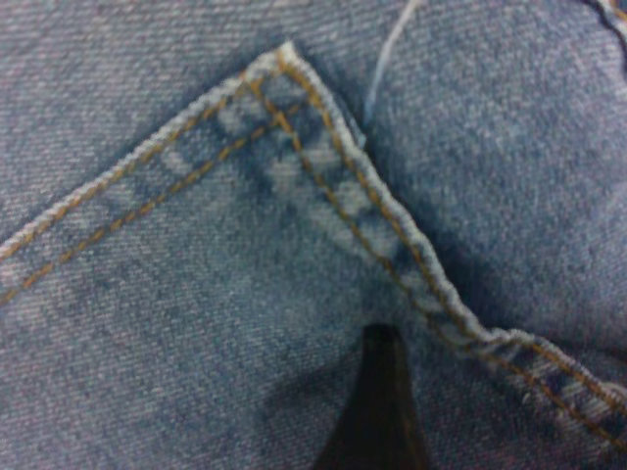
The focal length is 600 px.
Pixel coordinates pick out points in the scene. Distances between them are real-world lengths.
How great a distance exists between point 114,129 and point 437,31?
0.064m

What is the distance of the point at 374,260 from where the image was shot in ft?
0.390

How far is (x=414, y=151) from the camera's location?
113 millimetres

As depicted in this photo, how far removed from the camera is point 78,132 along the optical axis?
0.115m

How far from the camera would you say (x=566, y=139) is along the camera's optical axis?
0.379 feet

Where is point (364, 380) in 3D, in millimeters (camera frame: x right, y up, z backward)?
(8, -24, -105)

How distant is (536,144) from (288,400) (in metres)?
0.070

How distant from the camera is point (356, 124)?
11.7 centimetres

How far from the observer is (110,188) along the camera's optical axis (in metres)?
0.116

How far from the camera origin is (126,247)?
118 mm

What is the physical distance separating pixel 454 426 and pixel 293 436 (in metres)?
0.032

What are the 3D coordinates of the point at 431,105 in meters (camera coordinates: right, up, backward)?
(0.021, 0.026, -0.113)

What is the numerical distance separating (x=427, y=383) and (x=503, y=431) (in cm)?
1.7

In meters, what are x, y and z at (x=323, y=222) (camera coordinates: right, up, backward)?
(0.001, 0.004, -0.119)

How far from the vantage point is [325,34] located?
115 millimetres

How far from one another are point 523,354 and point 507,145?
41 millimetres

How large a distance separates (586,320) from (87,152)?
10.2 cm

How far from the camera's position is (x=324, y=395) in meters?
0.122
